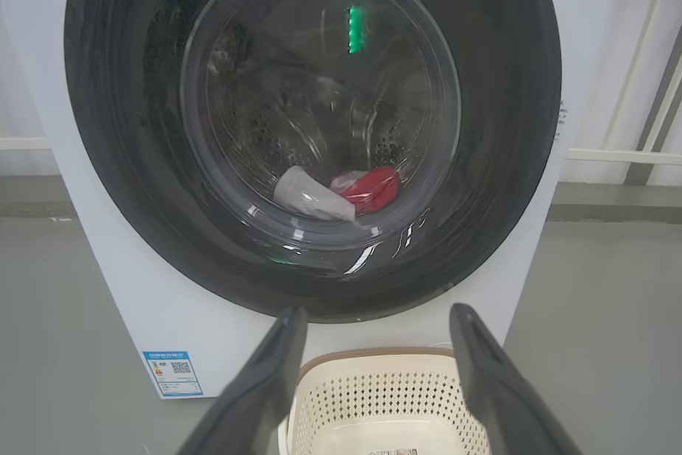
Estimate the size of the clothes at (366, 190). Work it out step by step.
Actual span ≈ 8.7 cm
Opposite edges: (341, 196), (399, 183)
Span in the image = √((399 - 341)² + (196 - 183)²) = 59 px
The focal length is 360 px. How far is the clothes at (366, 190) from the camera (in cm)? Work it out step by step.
Depth = focal length × actual span / span in the image = 360 × 8.7 / 59 = 53.1 cm
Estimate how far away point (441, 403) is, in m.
0.589
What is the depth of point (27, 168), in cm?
102.4
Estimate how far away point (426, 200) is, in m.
0.451
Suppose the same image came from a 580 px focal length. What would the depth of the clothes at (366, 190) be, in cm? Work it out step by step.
Depth = focal length × actual span / span in the image = 580 × 8.7 / 59 = 85.5 cm
